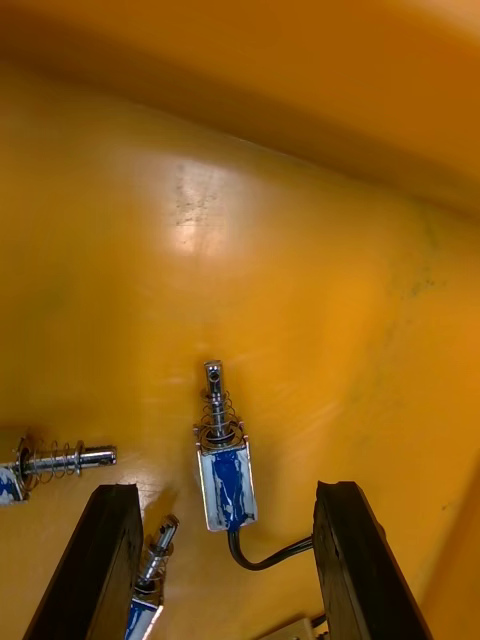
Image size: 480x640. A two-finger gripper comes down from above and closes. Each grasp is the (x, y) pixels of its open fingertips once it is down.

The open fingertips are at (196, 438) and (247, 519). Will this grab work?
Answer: No

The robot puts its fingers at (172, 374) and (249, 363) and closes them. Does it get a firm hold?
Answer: Yes

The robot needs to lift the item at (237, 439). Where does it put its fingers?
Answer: [[164, 498], [278, 465]]

